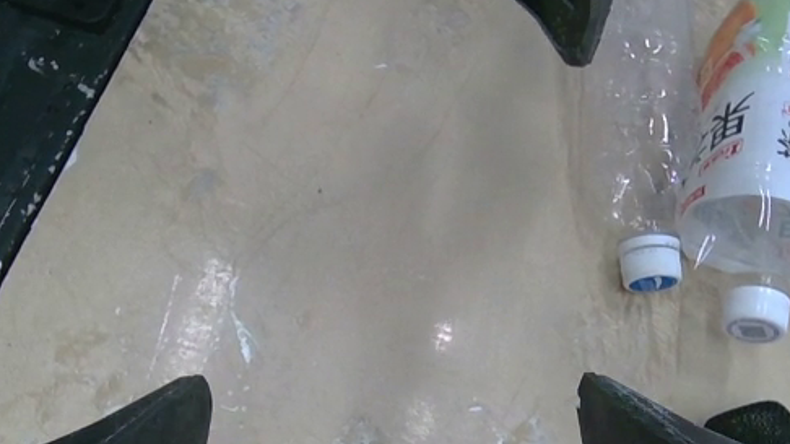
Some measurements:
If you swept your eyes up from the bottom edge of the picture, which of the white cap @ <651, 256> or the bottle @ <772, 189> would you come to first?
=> the white cap
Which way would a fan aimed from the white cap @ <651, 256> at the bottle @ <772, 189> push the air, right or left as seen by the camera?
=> right
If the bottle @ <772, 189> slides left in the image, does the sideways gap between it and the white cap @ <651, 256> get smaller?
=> yes
